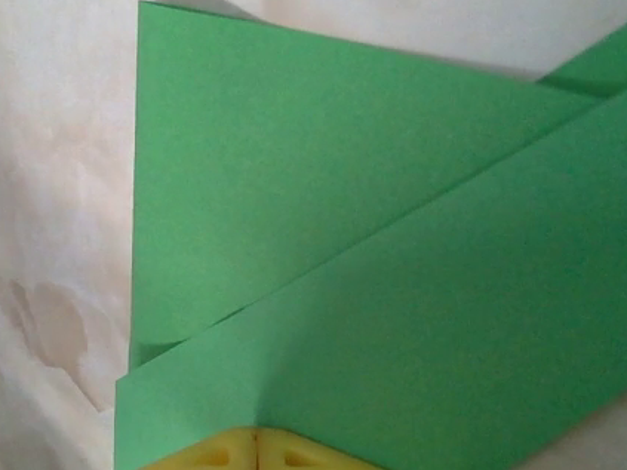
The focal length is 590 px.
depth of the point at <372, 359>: 7 cm
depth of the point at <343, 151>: 7 cm
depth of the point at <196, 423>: 10 cm
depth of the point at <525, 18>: 5 cm
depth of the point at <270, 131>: 7 cm
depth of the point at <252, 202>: 8 cm
